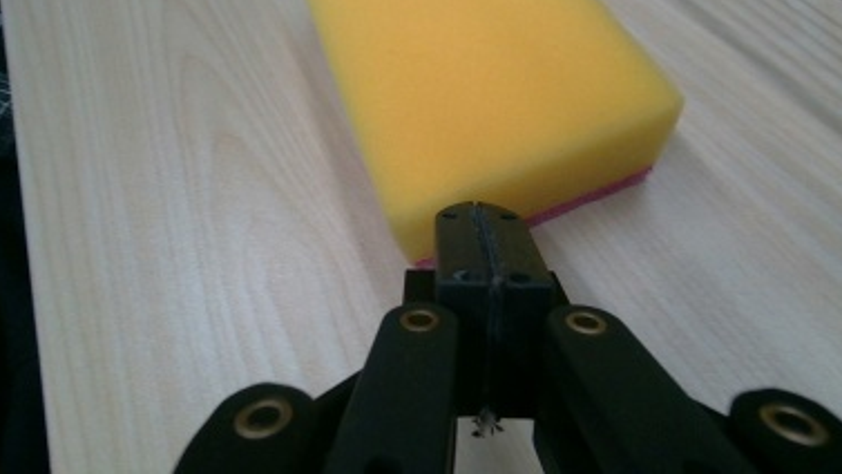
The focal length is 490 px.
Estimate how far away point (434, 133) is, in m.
0.112
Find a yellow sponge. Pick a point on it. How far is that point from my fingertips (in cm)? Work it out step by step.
Where the fingertips would meet: at (464, 233), depth ≈ 11.2 cm
Yellow sponge: at (514, 103), depth ≈ 11.1 cm
Forward = object depth - fingertip depth = 11.1 - 11.2 = -0.1 cm
Right of the fingertips ≈ 1.2 cm
Down from the fingertips ≈ -3.0 cm
Straight-line distance = √(forward² + right² + down²) = √((-0.1)² + 1.2² + (-3.0)²) = 3.2 cm
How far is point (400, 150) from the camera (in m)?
0.111
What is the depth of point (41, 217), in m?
0.160
